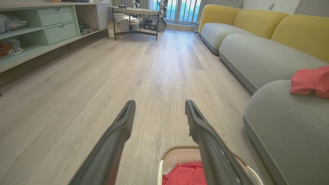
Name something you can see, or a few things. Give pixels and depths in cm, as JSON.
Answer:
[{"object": "basket", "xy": [177, 154], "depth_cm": 45.7}]

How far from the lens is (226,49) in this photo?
4.884 feet

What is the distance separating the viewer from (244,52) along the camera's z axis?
1.158 metres

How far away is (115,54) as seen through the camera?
156.8cm

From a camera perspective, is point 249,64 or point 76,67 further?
point 76,67

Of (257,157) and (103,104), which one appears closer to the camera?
(257,157)

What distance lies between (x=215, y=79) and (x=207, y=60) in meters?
0.528

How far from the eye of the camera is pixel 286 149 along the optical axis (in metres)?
0.417

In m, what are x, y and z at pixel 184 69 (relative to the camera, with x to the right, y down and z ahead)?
(0.238, -0.210, 1.380)

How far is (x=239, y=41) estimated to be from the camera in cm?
131.4

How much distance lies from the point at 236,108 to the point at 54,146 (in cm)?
109.2

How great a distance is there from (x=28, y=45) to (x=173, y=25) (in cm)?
313.7

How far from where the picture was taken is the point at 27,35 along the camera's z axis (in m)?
1.043

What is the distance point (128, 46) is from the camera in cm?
186.2

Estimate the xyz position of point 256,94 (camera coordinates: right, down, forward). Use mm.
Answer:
(466, 33, 616)

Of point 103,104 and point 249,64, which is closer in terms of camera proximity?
point 103,104

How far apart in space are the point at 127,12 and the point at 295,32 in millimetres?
2079

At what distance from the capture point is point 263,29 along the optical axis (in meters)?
1.641
